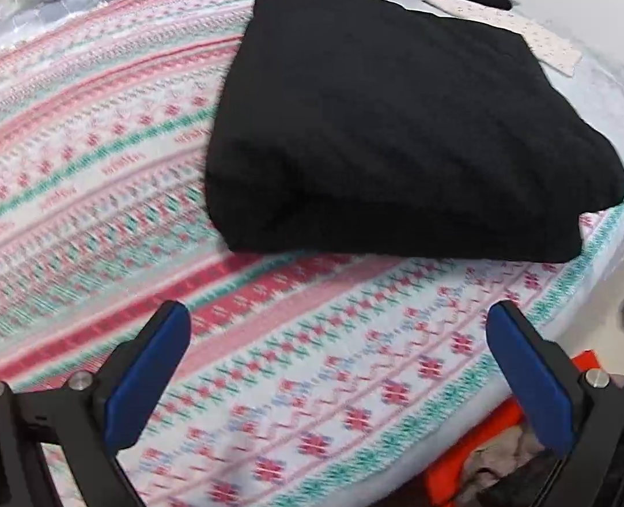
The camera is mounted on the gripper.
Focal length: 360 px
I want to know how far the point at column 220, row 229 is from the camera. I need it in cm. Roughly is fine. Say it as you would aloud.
twenty-one centimetres

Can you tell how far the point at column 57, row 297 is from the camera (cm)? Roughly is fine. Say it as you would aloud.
twenty centimetres

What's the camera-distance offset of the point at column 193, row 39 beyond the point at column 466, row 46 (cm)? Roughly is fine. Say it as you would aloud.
thirteen centimetres

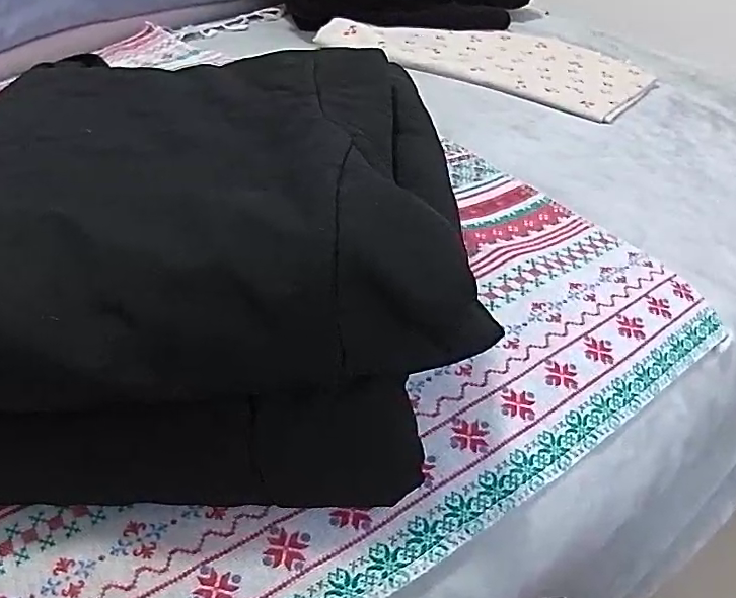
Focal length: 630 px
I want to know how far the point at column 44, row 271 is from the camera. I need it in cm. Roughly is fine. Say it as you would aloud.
eighteen centimetres

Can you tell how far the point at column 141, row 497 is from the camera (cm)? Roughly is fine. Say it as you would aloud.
twenty-one centimetres

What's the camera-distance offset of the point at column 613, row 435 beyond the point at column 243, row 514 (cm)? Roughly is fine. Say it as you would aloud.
five centimetres

